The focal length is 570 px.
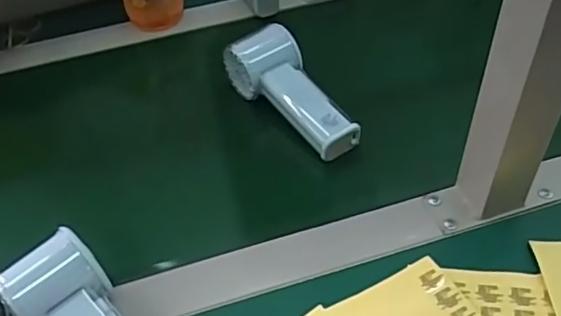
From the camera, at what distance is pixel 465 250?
418 mm

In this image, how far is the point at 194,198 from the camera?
0.772 m

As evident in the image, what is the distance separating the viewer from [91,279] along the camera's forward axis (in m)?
0.382

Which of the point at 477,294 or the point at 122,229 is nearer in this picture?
the point at 477,294

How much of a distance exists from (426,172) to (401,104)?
0.075 m

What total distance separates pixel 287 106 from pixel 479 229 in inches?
7.54

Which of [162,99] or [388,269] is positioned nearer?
[388,269]

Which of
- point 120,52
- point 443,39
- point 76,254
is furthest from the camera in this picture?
point 120,52

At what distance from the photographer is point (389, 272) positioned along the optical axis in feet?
1.345

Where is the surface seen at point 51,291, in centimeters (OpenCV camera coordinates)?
(-14.9, 8.7, 36.9)

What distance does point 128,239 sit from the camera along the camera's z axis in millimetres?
772

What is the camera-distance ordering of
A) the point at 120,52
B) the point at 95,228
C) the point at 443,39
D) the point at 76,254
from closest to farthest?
1. the point at 76,254
2. the point at 443,39
3. the point at 120,52
4. the point at 95,228

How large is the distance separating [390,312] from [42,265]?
0.771ft

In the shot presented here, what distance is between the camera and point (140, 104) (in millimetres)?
719

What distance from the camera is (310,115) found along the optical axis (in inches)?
19.33

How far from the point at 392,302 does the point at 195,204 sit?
0.429 m

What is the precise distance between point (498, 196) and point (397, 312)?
11.4cm

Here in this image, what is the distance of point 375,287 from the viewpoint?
15.85 inches

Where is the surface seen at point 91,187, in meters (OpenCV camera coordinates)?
(-0.248, 0.039, 0.741)

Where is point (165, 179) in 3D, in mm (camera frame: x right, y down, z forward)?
(-155, 29, 762)

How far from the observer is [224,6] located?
2.173ft

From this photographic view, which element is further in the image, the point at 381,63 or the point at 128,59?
the point at 128,59

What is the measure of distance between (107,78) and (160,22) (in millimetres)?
113
